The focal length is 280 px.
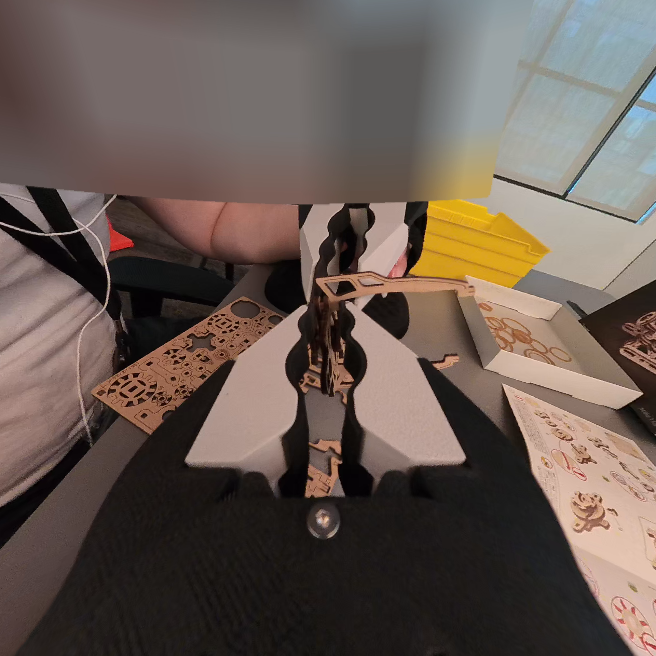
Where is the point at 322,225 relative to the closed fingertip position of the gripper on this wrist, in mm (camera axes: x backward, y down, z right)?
(-31, -55, -2)

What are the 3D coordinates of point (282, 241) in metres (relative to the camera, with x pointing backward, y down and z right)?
(-0.354, -0.112, -0.058)

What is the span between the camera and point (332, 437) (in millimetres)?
215

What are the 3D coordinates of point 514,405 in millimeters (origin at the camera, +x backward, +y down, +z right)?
(-284, 80, 192)

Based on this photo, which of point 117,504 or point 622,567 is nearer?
point 117,504

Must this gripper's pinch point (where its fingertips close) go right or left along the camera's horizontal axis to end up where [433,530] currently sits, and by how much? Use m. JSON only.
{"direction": "right", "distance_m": 0.020}

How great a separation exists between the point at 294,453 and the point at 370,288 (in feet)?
0.285

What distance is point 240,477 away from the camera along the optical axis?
62 mm

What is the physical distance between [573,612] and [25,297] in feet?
1.056

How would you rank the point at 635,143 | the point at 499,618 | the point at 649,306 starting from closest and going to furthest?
the point at 499,618 < the point at 649,306 < the point at 635,143

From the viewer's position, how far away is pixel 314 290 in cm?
15.5

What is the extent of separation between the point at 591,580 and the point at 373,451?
0.782ft

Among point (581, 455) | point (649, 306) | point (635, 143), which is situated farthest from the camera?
point (635, 143)

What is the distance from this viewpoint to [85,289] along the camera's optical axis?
253mm

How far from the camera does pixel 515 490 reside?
5.8cm

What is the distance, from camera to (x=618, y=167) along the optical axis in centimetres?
229.7

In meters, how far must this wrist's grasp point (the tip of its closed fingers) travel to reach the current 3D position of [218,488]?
0.108

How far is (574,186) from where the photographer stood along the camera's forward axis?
240.0 cm

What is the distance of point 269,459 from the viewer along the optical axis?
0.067 metres

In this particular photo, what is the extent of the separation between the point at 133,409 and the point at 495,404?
1.069 ft

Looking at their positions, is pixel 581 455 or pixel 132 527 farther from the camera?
pixel 581 455

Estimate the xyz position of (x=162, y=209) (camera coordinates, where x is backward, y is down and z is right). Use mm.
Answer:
(-343, -148, -206)

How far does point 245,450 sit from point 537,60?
10.508 ft

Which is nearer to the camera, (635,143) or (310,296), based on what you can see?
(310,296)

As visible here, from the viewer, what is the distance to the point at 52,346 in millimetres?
226

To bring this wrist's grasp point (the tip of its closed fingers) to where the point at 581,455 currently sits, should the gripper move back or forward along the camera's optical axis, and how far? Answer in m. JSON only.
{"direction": "forward", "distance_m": 0.091}

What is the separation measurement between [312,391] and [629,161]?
3516mm
